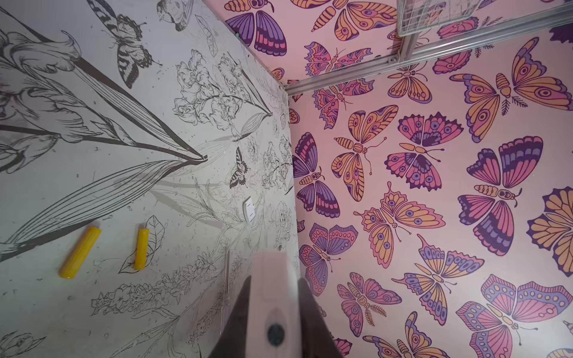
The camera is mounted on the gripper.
Distance of the spot at pixel column 452, row 119 from the lens in inches? Number only.
24.2
Give me the range from the camera to the spot at pixel column 99, row 152. Use inches. Number only.
8.4
Depth estimate for the spot at pixel column 284, row 268, please. Use inches. Number only.
2.9
Measure the spot at pixel column 420, row 257 to the spot at pixel column 126, row 248, straight line. Use inches. Number only.
30.6
